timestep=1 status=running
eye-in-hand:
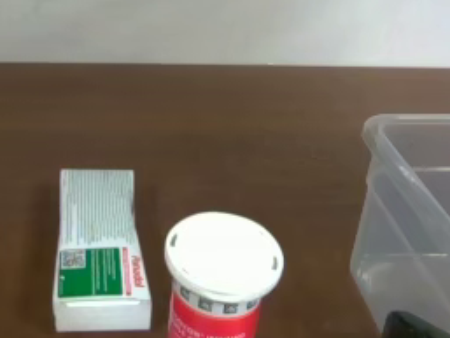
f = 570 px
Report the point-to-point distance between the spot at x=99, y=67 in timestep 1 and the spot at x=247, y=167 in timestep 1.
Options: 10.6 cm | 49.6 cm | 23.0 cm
23.0 cm

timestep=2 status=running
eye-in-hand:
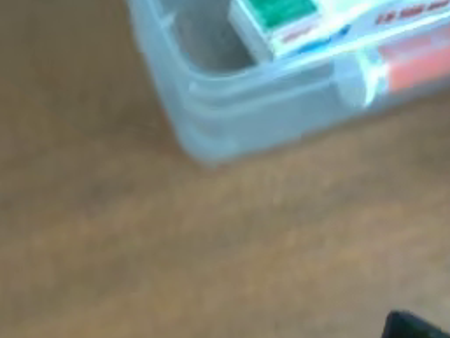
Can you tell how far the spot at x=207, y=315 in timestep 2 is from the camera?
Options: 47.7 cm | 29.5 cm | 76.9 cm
29.5 cm

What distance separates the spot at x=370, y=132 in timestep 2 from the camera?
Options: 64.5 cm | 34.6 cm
34.6 cm

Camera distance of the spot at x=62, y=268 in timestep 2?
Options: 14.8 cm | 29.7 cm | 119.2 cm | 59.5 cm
29.7 cm

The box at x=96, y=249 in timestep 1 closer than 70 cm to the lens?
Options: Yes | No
Yes

